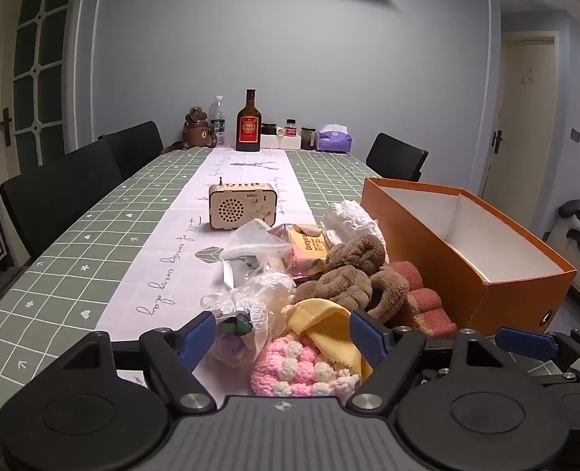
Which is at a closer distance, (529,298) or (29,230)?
(529,298)

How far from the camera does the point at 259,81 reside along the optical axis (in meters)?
1.169

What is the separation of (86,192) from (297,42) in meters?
1.061

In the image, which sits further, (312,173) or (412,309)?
(312,173)

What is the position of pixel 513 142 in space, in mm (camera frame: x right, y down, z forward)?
(2176, -926, 2130)

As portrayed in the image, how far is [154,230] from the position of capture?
1.572ft

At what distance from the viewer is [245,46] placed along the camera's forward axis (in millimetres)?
1087

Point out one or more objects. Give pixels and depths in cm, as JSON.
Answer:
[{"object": "red label", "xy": [248, 121], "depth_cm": 108.4}, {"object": "folded yellow cloth", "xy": [324, 322], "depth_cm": 24.7}, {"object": "purple tissue pack", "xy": [335, 139], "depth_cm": 123.5}, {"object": "crumpled white bag", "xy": [350, 216], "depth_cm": 38.4}, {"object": "long worktop", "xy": [65, 259], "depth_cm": 36.6}, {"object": "small wooden radio-shaped box", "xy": [242, 206], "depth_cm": 49.0}]

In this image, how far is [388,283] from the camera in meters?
0.262

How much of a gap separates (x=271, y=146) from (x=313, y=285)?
100.9 cm

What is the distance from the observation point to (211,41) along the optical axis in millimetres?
1053

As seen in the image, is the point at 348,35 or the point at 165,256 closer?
the point at 165,256

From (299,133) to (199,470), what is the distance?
134.6 cm

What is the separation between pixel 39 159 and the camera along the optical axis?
124.0cm

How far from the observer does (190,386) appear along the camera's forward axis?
0.065 meters

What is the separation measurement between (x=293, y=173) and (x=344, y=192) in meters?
0.187

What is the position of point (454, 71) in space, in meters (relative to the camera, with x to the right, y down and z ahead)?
(0.872, -0.876, 1.194)

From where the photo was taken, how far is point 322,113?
49.89 inches
